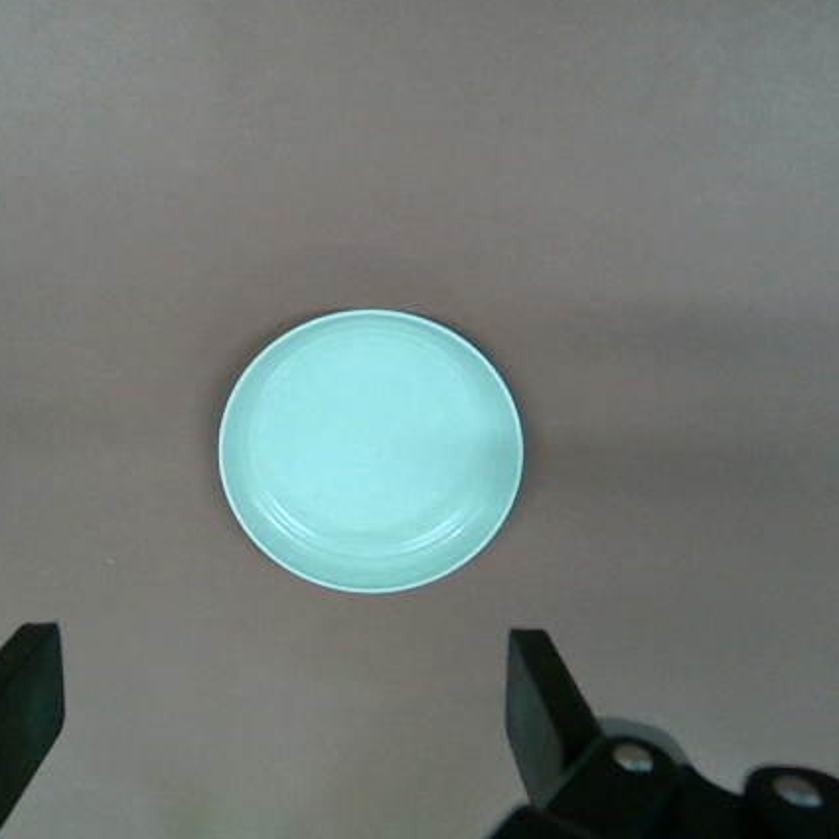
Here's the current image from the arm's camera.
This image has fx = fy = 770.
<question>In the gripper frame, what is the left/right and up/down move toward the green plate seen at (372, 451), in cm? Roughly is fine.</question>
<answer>right by 3 centimeters; down by 4 centimeters</answer>
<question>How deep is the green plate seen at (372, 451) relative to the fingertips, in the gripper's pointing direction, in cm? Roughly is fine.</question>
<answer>~35 centimeters</answer>
